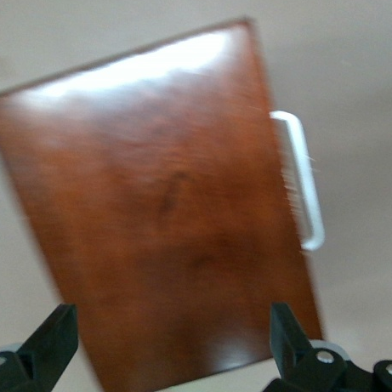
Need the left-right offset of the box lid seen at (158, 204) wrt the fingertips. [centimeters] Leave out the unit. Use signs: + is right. -2.4
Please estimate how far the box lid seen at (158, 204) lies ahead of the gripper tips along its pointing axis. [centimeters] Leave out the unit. 15.5
